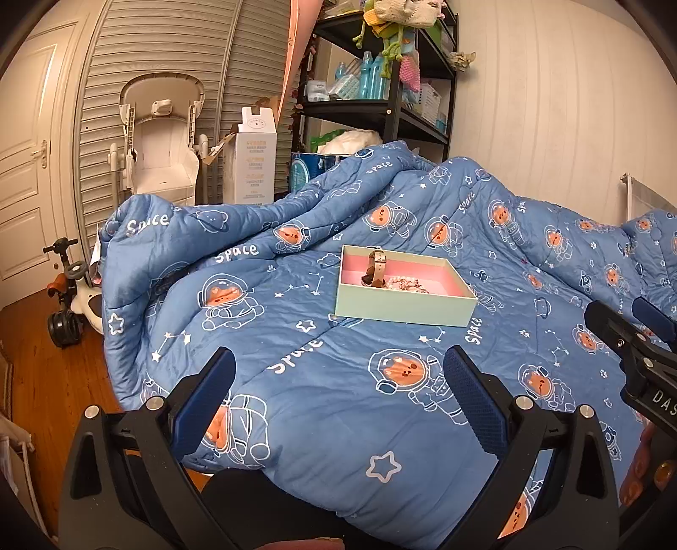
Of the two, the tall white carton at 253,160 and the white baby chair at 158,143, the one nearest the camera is the tall white carton.
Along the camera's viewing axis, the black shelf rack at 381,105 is 30.5 inches out.
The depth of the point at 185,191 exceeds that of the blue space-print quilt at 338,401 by 32.9 inches.
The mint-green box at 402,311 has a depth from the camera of 13.3 inches.
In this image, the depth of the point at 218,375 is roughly 3.5 inches.
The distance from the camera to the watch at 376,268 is 15.9 inches.
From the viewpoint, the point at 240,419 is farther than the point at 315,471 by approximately 1.2 inches.
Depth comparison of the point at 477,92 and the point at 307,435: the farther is the point at 477,92.
